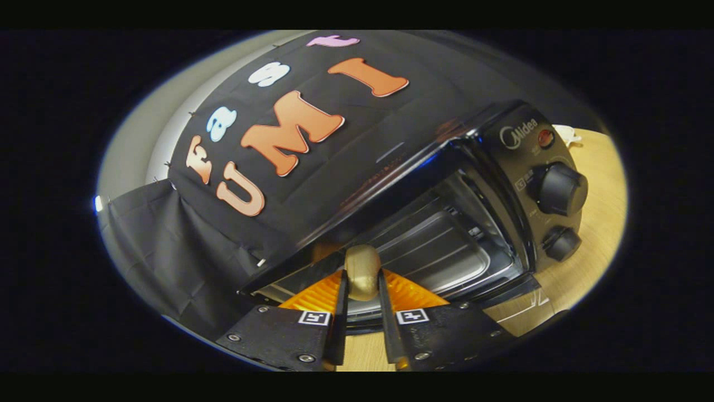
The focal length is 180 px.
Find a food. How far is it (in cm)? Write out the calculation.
Location: (362, 271)
Edges: (345, 273), (379, 273)
Apparent size = 379 - 345 = 34 px
Actual size ≈ 2.6 cm
Distance from the camera = focal length · actual size / apparent size = 180 · 2.6 / 34 = 13.8 cm
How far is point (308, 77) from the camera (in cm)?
51.6
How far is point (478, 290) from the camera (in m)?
0.118
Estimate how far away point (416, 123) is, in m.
0.598
